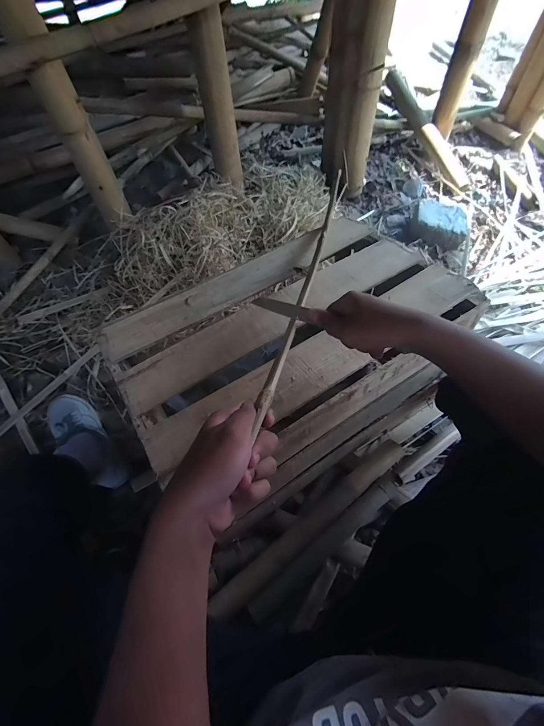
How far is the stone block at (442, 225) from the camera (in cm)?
128.3
